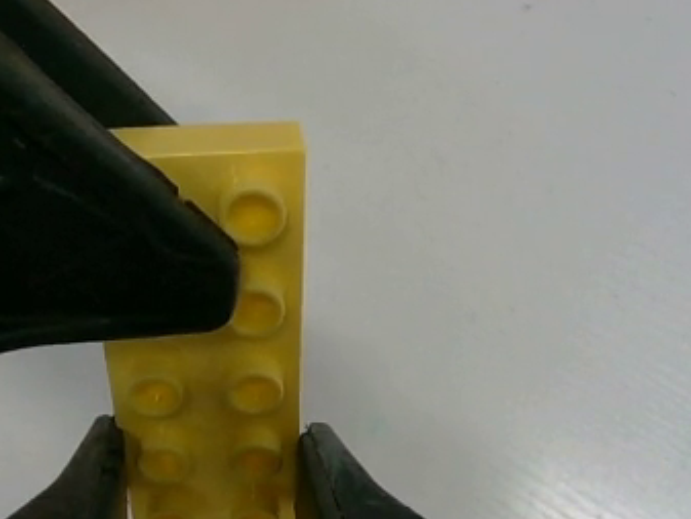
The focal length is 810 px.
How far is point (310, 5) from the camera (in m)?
0.358
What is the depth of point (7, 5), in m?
0.101
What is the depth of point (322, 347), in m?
0.323
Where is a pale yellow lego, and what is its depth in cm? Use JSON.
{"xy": [206, 403], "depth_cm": 13.0}
